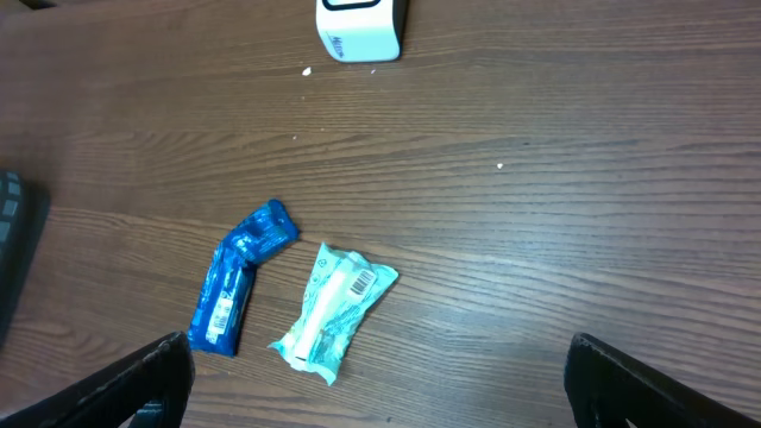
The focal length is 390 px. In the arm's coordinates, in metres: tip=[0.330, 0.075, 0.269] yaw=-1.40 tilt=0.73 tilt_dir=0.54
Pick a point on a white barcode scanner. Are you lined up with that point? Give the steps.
White barcode scanner: at (360, 24)
Going straight down, the gripper lands at: (471, 322)
Gap right in the image ≈ -0.094 m
Gap up in the image ≈ 0.301 m
Image right, in the arm's axes = (cos(yaw), sin(yaw)) = (cos(-1.40), sin(-1.40)) = (0.170, -0.985)
Image up, in the arm's axes = (-sin(yaw), cos(yaw)) = (0.985, 0.170)
Move = gap right · image right + gap up · image up = -0.094 · (0.170, -0.985) + 0.301 · (0.985, 0.170) = (0.281, 0.144) m
New position = tip + move = (0.330, 0.075) + (0.281, 0.144) = (0.611, 0.219) m
Distance to move = √(0.281² + 0.144²) = 0.316 m
Lined up (within 0.02 m)? 0.316 ≥ 0.02, so no
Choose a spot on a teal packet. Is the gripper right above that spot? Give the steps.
Teal packet: at (350, 281)
Going straight down, the gripper lands at: (471, 322)
Gap right in the image ≈ -0.106 m
Gap up in the image ≈ 0.037 m
Image right, in the arm's axes = (cos(yaw), sin(yaw)) = (cos(-1.40), sin(-1.40)) = (0.170, -0.985)
Image up, in the arm's axes = (-sin(yaw), cos(yaw)) = (0.985, 0.170)
Move = gap right · image right + gap up · image up = -0.106 · (0.170, -0.985) + 0.037 · (0.985, 0.170) = (0.018, 0.111) m
New position = tip + move = (0.330, 0.075) + (0.018, 0.111) = (0.348, 0.186) m
Distance to move = √(0.018² + 0.111²) = 0.112 m
Lined up (within 0.02 m)? 0.112 ≥ 0.02, so no
